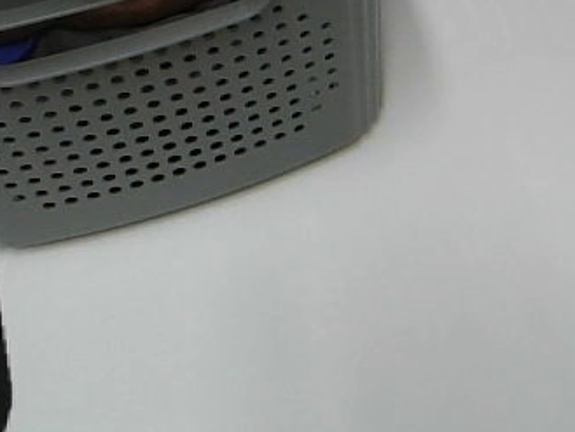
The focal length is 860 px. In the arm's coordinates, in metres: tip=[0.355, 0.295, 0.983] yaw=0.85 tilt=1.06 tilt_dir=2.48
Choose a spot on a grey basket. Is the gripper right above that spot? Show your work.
Grey basket: pixel (166, 111)
Going straight down, the gripper lands: below the picture
Gap right in the picture: about -0.089 m
Gap up in the picture: about 0.186 m
Picture right, in the arm's axes = (cos(yaw), sin(yaw)) = (cos(0.85), sin(0.85)) = (0.660, 0.751)
Picture up, in the arm's axes = (-sin(yaw), cos(yaw)) = (-0.751, 0.660)
Move = gap right * picture right + gap up * picture up = -0.089 * (0.660, 0.751) + 0.186 * (-0.751, 0.660) = (-0.198, 0.056) m
New position = tip + move = (0.355, 0.295) + (-0.198, 0.056) = (0.157, 0.351) m
Distance to move = sqrt((-0.198)^2 + 0.056^2) = 0.206 m
Lined up (within 0.02 m)? 0.206 >= 0.02, so no
